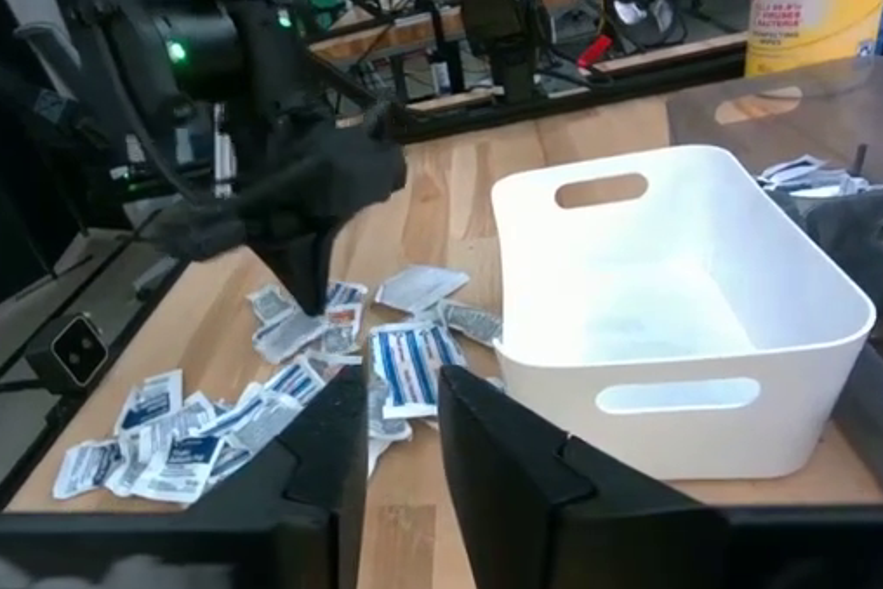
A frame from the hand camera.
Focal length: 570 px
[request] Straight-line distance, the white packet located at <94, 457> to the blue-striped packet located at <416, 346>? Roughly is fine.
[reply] 22 cm
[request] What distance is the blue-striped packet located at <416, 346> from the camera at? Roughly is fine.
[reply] 37 cm
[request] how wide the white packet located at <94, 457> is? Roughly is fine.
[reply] 4 cm
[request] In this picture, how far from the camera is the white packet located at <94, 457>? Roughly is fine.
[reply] 37 cm
